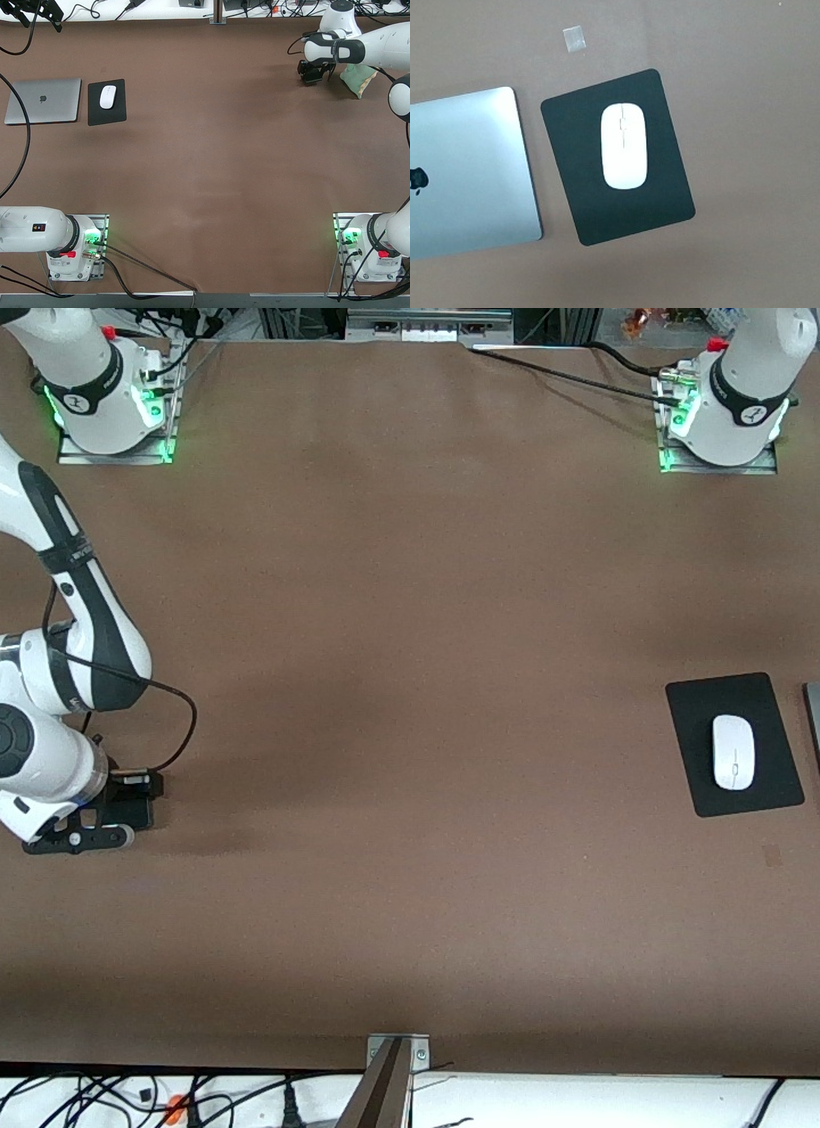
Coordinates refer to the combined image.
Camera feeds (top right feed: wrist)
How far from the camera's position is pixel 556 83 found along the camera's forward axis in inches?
22.13

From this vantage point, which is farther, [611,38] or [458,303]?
[458,303]

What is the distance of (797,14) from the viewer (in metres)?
0.553

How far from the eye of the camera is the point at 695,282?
23.15 inches

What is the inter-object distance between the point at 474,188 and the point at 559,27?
242mm

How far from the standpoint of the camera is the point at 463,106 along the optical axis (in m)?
0.555

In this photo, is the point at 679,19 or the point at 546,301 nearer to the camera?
the point at 679,19

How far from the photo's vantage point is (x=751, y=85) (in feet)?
1.843

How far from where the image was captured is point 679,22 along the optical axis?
55.4cm

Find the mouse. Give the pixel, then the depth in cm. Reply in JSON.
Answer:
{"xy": [622, 145], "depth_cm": 56.7}

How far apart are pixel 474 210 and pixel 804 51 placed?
1.568ft

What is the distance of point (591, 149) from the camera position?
56.9 cm

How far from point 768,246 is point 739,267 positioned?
0.160ft

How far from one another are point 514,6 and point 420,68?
15.2cm

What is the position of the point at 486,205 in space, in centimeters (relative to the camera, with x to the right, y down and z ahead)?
(-17.4, 7.1, 56.5)

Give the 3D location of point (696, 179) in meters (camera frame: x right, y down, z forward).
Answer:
(0.108, 0.035, 0.574)

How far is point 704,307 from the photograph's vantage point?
59.1cm
